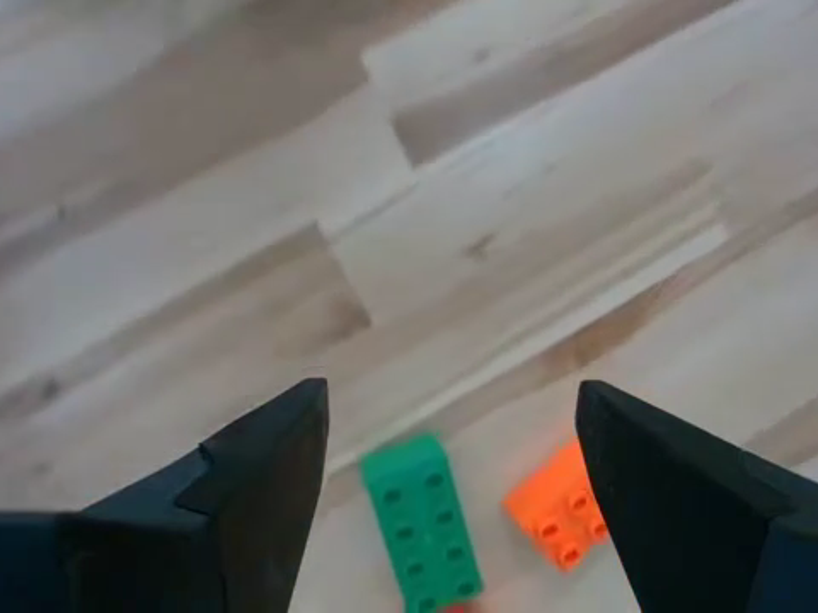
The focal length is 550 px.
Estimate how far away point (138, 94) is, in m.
0.186
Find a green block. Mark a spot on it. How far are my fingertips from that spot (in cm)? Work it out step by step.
Where the fingertips would meet: at (464, 407), depth ≈ 11.0 cm
Green block: at (406, 469), depth ≈ 20.6 cm
Forward = object depth - fingertip depth = 20.6 - 11.0 = 9.6 cm
Right of the fingertips ≈ -1.3 cm
Down from the fingertips ≈ 4.0 cm
Total distance = √(forward² + right² + down²) = √(9.6² + (-1.3)² + 4.0²) = 10.5 cm
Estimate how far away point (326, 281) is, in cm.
21.2
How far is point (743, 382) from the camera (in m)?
0.262
